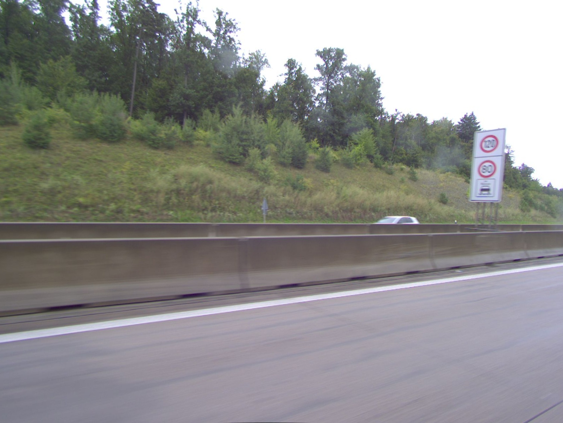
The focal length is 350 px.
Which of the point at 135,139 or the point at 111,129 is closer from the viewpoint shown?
the point at 111,129

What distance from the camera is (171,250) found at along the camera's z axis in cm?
612

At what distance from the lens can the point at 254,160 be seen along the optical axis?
4013 centimetres

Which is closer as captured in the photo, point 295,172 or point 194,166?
point 194,166

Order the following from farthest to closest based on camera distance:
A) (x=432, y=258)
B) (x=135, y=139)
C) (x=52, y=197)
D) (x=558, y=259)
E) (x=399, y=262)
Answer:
1. (x=135, y=139)
2. (x=52, y=197)
3. (x=558, y=259)
4. (x=432, y=258)
5. (x=399, y=262)

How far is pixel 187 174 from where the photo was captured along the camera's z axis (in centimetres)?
3306

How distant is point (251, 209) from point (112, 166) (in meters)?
13.4

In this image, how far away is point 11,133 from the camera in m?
30.3

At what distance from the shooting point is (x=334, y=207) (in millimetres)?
39437

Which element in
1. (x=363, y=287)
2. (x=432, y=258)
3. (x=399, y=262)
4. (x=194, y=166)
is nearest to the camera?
(x=363, y=287)

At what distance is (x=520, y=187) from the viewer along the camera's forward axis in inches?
558

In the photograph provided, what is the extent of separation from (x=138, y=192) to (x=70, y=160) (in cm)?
689

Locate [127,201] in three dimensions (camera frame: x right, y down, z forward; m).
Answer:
(-12.73, -0.83, 28.05)

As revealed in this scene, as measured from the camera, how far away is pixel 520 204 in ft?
46.4

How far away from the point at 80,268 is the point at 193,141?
39867 mm

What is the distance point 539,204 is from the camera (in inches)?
544

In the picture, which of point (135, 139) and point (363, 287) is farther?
point (135, 139)

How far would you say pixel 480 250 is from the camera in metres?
11.7

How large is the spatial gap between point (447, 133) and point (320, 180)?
30.5 metres

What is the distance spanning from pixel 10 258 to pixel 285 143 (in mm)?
41715

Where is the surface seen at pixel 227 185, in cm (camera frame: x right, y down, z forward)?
(-537, -245, 3414)

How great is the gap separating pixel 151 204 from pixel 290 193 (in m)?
15.0

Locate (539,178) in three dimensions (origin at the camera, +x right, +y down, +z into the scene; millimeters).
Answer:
(10009, -1215, 13851)
